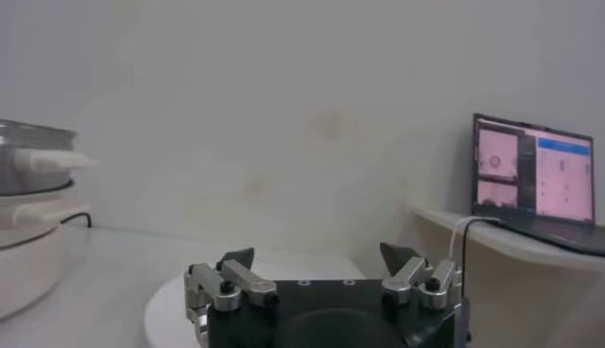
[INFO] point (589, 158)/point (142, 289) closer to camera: Point (142, 289).
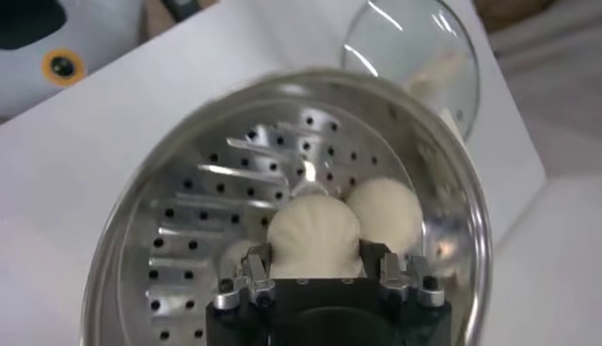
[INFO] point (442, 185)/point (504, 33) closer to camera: Point (442, 185).
